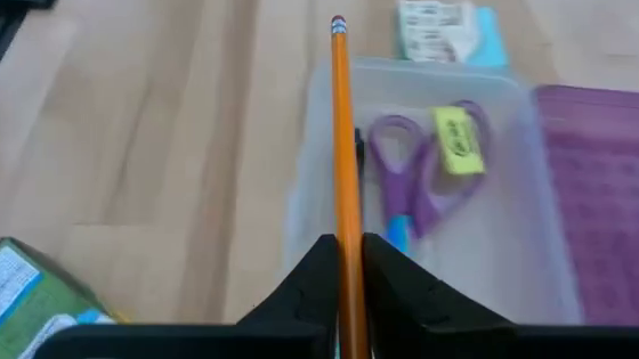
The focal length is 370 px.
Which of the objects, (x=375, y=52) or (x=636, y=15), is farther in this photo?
(x=636, y=15)

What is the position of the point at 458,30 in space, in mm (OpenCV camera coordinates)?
(104, -112, 280)

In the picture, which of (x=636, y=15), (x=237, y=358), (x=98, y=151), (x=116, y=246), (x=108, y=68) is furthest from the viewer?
(x=636, y=15)

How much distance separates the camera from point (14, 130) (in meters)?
0.234

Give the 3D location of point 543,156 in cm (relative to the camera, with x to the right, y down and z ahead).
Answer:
(13.6, -1.4, 22.6)

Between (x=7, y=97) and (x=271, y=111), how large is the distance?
0.181 m

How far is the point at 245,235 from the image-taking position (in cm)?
20.9

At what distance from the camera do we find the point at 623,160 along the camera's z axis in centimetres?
24.3

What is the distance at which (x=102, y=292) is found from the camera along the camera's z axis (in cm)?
18.9

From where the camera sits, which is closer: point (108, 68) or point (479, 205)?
point (479, 205)

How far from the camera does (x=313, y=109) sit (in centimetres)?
25.3

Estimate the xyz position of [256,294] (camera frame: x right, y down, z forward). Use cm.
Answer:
(-3.4, 6.1, 19.4)

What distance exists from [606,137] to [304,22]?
233 millimetres

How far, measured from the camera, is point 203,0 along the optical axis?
30.4 centimetres

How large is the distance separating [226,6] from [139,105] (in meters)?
0.116

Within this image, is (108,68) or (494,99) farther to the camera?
(108,68)

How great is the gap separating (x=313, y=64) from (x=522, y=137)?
150 millimetres

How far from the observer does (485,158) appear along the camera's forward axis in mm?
231

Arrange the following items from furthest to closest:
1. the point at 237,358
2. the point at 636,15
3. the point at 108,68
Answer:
1. the point at 636,15
2. the point at 108,68
3. the point at 237,358

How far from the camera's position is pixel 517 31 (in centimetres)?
30.5

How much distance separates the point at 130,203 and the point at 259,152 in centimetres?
8.3

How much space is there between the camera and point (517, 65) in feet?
0.937

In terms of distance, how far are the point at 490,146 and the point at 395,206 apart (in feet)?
0.260
